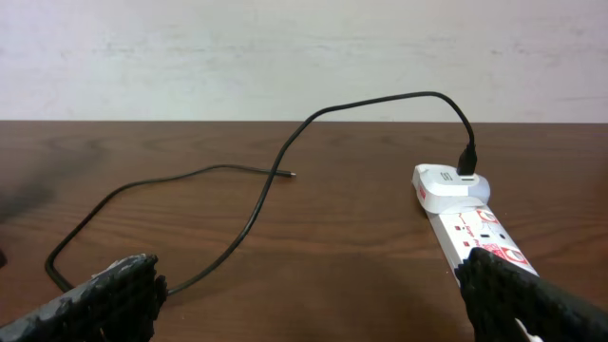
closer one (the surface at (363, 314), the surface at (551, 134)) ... the surface at (363, 314)
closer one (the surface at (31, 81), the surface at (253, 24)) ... the surface at (253, 24)
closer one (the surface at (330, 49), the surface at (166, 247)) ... the surface at (166, 247)
